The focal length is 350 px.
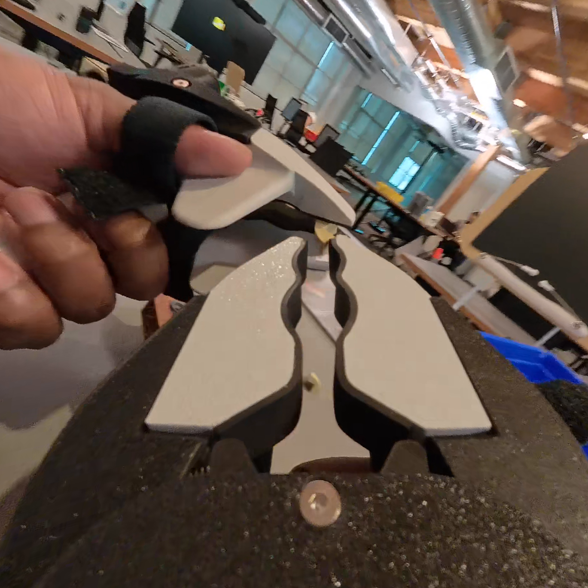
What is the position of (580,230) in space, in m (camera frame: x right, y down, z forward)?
(0.511, -0.116, 0.569)

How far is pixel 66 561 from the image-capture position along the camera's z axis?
0.162 ft

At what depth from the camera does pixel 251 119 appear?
143 millimetres

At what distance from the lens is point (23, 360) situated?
201mm

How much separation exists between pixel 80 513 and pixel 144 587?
0.057 feet

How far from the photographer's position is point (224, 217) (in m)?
0.126

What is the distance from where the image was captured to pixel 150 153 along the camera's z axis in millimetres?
126

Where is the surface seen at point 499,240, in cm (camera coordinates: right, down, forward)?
(40.8, -10.7, 64.4)

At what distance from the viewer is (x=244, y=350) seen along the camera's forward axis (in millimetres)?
81

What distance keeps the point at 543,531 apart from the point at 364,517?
0.025 meters

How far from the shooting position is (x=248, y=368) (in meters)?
0.077

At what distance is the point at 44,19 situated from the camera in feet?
4.562

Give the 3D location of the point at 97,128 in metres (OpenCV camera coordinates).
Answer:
(-0.072, -0.062, 0.130)

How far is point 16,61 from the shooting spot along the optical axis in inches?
4.63

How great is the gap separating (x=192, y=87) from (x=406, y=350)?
137mm

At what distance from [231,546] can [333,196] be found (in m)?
0.124

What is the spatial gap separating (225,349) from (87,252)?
81 millimetres

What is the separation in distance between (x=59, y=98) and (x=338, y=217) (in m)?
0.111
